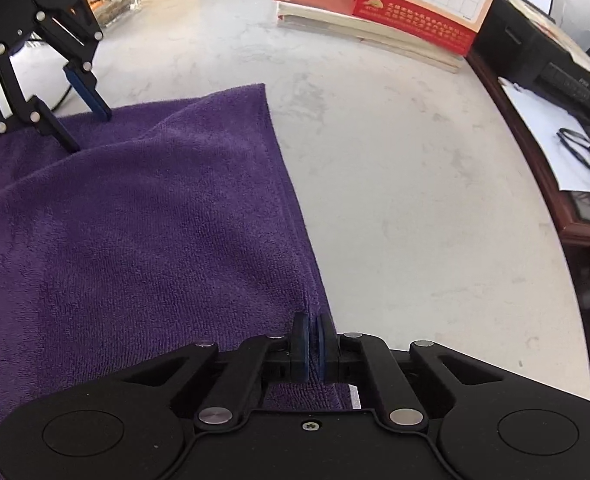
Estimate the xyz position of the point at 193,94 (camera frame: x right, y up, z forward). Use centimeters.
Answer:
(-9.1, 13.0, 26.0)

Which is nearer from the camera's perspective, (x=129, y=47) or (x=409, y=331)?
(x=409, y=331)

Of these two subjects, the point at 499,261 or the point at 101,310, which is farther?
the point at 499,261

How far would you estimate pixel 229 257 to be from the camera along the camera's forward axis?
6.76 inches

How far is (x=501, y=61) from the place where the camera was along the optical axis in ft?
1.516

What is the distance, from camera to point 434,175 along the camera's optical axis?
26.4 centimetres

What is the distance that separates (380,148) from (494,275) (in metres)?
0.145

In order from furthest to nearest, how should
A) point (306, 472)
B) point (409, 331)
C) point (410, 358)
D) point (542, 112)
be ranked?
point (542, 112)
point (409, 331)
point (410, 358)
point (306, 472)

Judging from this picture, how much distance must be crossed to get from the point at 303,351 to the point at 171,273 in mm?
91

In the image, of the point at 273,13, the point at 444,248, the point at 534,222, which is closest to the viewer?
the point at 444,248

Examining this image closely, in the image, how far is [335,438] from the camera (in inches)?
1.97

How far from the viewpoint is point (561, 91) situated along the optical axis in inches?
17.94

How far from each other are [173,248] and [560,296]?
33.1cm

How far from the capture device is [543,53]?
38.6cm

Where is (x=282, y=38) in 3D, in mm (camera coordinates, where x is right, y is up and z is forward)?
(-17, 240, 333)

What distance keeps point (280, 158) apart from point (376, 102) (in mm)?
138

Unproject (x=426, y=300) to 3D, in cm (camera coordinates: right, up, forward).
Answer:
(8.9, -4.1, 20.5)

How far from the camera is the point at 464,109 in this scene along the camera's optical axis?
0.336 m

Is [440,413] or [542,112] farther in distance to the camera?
[542,112]

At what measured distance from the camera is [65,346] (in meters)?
0.132

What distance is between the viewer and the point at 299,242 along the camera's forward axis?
0.635 feet

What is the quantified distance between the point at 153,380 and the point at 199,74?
28.7 centimetres

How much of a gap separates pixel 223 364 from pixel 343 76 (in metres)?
0.315
